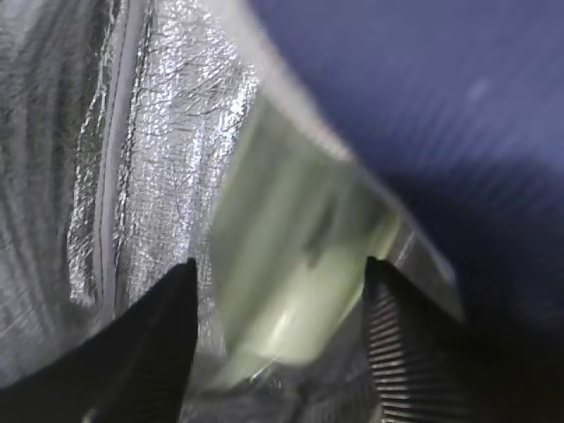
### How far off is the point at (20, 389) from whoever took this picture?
65 mm

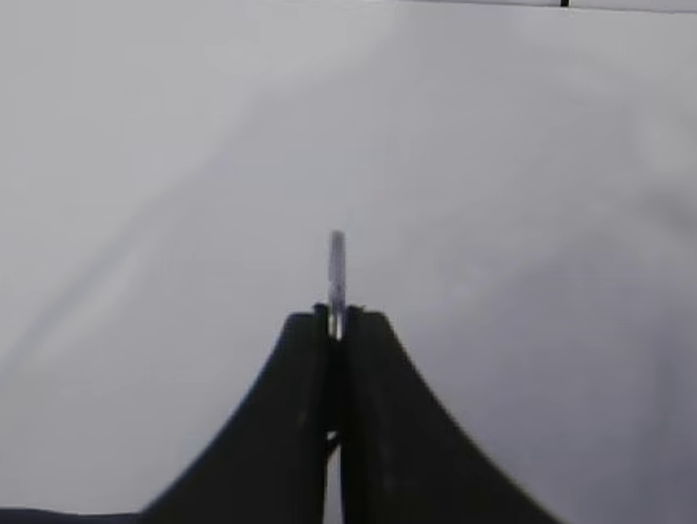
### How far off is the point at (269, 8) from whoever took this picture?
381 mm

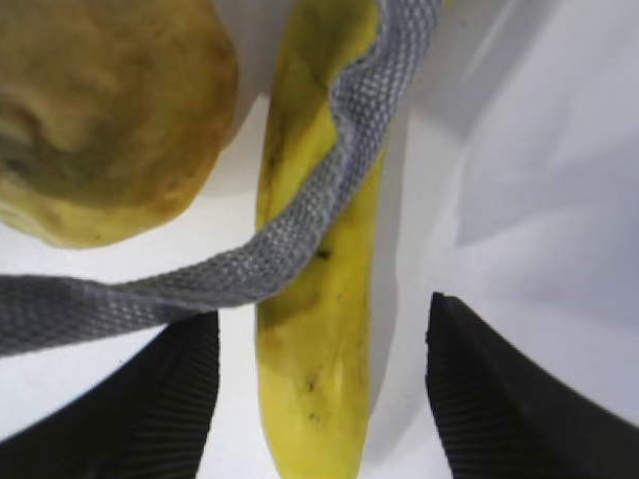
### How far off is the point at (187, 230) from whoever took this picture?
171 mm

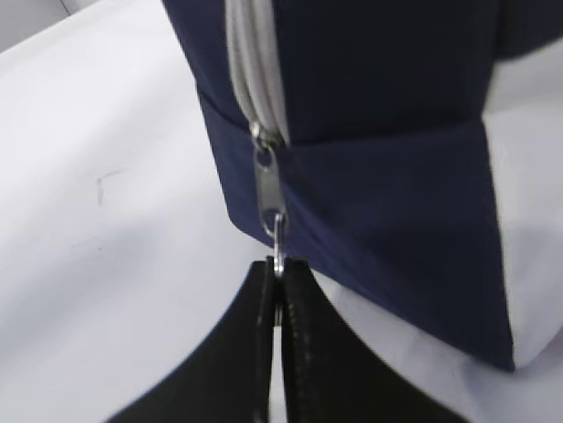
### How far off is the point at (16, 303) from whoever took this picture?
254 mm

